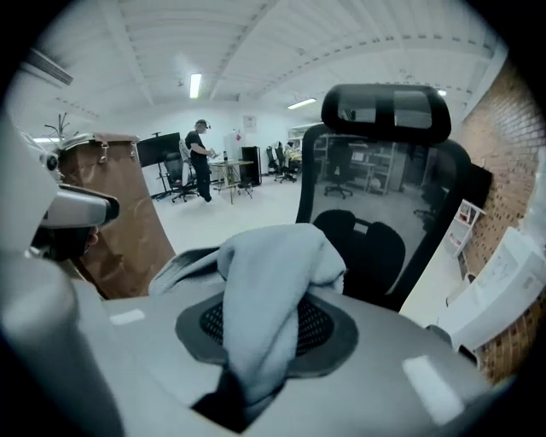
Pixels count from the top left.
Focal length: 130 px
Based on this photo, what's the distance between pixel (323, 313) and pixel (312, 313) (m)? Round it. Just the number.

0.01

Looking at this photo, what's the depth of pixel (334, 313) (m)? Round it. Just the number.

0.06

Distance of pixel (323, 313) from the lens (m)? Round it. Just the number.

0.06

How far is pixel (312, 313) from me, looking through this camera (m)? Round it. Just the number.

0.07

